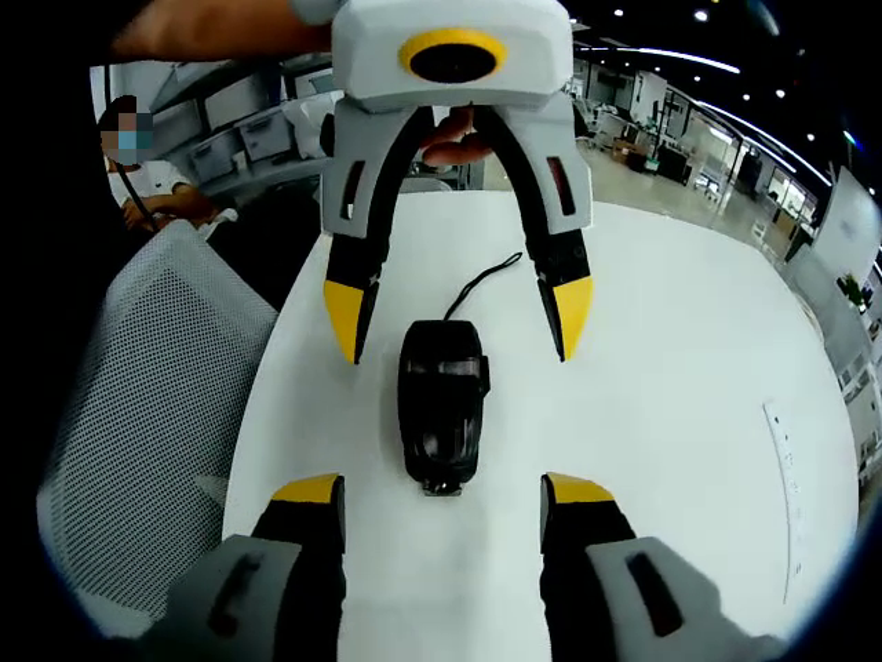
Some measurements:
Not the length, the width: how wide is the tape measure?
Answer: 4.6 centimetres
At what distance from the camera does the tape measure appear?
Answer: 14.1 centimetres
